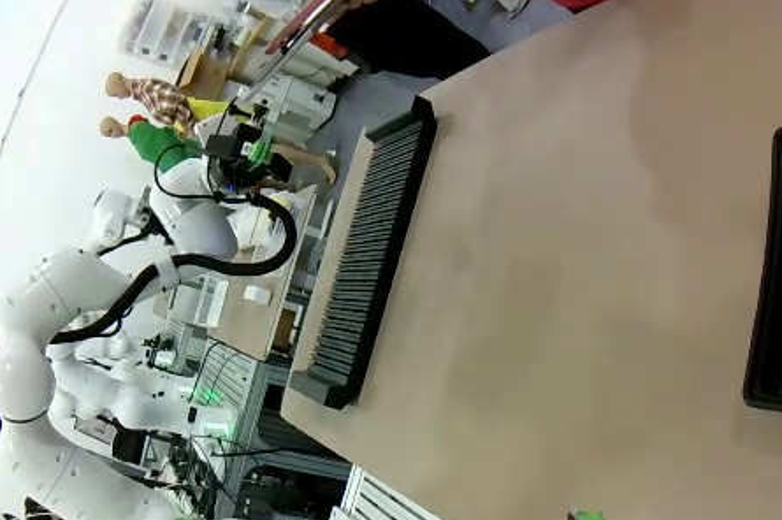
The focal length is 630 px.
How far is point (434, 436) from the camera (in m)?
0.70
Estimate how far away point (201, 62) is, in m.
4.67
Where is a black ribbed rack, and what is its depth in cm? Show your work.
Position in the image: (331, 380)
Opposite edges: (319, 402), (416, 97)
Size in the image = √((416 - 319)² + (402 - 97)²) = 320 px
Real size ≈ 48.2 cm
Distance from the camera = focal length · real size / size in the image = 630 · 48.2 / 320 = 94.9 cm
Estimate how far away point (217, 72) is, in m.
4.77
